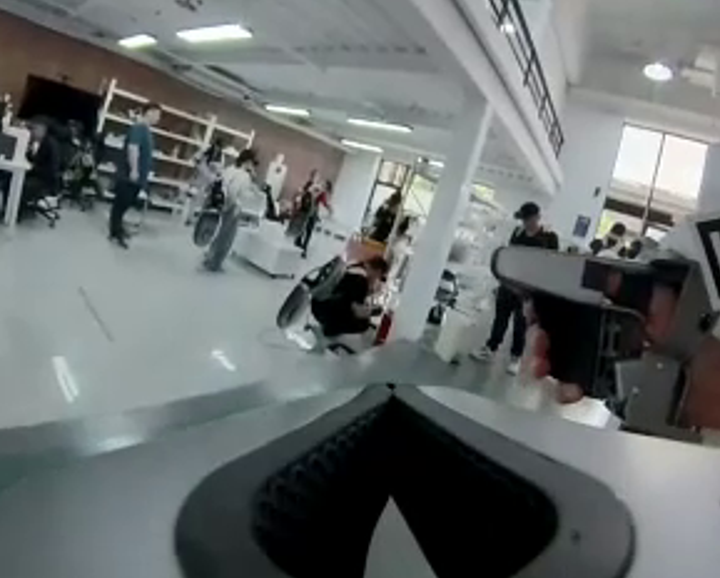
**Question:** Give me the range from the camera to the spot at (305, 262). Answer in m.
**Answer:** ~5.7 m

**Question:** Find the depth of the spot at (113, 83). Answer in m.
**Answer:** ~4.4 m

**Question:** Which object lies further away from the lens, the spot at (332, 105) or the spot at (78, 235)?
**Answer:** the spot at (332, 105)

**Question:** Distance of the spot at (332, 105) relative to the spot at (305, 262)? Answer in m.
**Answer:** ~2.3 m

**Question:** How far is the spot at (384, 247) from where the picture was taken? Answer in m.
**Answer:** ~3.9 m

**Question:** What distance is the spot at (452, 345) from the camera at? Answer in m.
**Answer:** ~3.3 m

